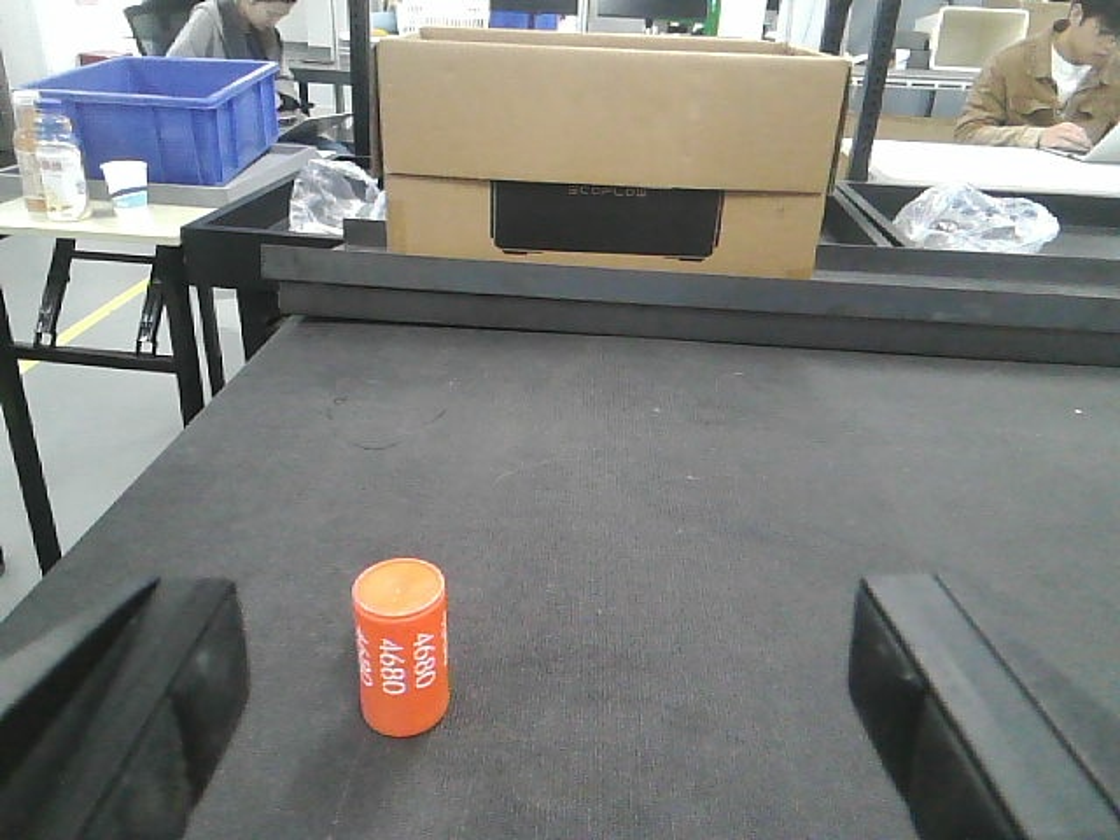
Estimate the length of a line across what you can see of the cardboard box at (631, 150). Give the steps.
True size ≈ 46.1 cm
Opposite edges: (384, 136), (833, 162)
Apparent size = √((833 - 384)² + (162 - 136)²) = 450 px
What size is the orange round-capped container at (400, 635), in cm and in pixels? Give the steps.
True size ≈ 8.9 cm
Opposite edges: (397, 558), (404, 735)
Apparent size = √((404 - 397)² + (735 - 558)²) = 177 px
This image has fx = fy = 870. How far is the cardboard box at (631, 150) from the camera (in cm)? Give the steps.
Depth = focal length × true size / apparent size = 870 × 46.1 / 450 = 89.1 cm
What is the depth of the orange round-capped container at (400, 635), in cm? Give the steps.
Depth = focal length × true size / apparent size = 870 × 8.9 / 177 = 43.7 cm
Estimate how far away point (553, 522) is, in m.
0.63
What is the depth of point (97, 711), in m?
0.09
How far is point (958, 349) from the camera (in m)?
0.94
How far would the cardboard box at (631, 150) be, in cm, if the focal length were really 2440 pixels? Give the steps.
Depth = focal length × true size / apparent size = 2440 × 46.1 / 450 = 250.0 cm
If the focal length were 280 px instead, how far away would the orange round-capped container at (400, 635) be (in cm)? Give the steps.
Depth = focal length × true size / apparent size = 280 × 8.9 / 177 = 14.1 cm
